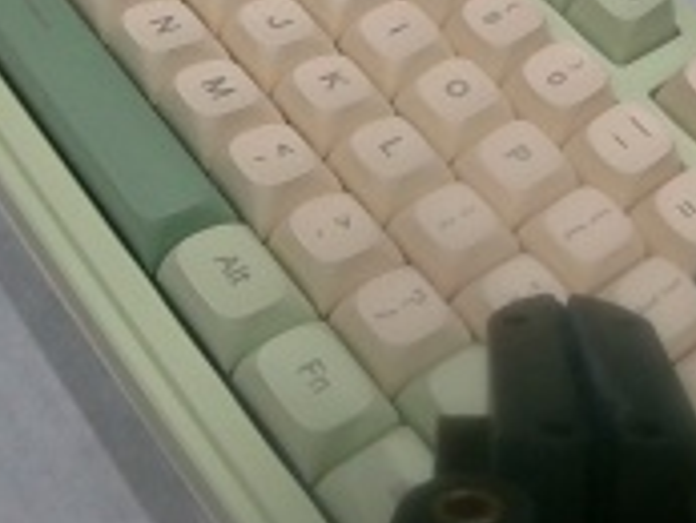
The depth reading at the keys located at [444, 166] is 0.163 m.
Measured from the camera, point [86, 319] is 0.158 m away.
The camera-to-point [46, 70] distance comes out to 0.171 m.
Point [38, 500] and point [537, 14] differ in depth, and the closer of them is point [38, 500].
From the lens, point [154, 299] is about 0.153 m away.
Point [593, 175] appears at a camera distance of 0.161 m.
